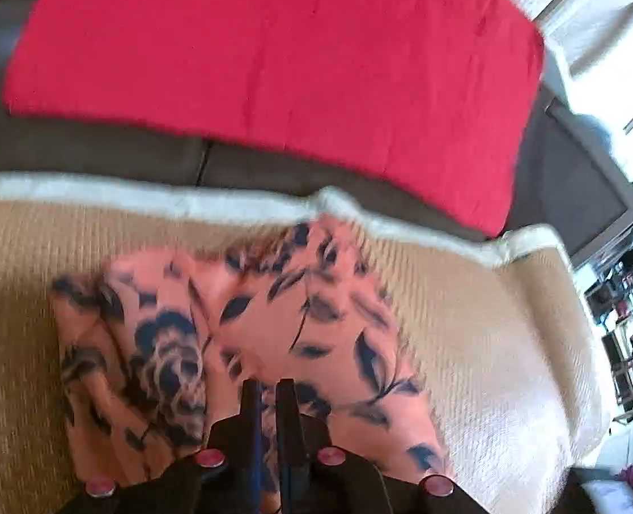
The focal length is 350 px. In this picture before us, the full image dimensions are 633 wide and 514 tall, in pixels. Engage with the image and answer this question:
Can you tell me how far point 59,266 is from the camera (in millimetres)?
225

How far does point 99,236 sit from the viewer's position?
26.2 cm

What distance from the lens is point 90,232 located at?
259mm

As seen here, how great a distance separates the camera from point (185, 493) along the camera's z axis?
0.054 m

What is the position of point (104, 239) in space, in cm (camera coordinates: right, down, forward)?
(-18.1, -2.0, 26.4)

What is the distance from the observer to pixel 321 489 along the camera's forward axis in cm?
6.4

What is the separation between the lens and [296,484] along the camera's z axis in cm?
6.5

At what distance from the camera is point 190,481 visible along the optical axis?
2.29 inches

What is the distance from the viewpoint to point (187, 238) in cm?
32.0

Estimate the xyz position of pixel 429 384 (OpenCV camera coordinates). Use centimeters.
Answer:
(13.0, 13.7, 36.0)

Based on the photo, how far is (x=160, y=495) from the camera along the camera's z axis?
5.2 cm
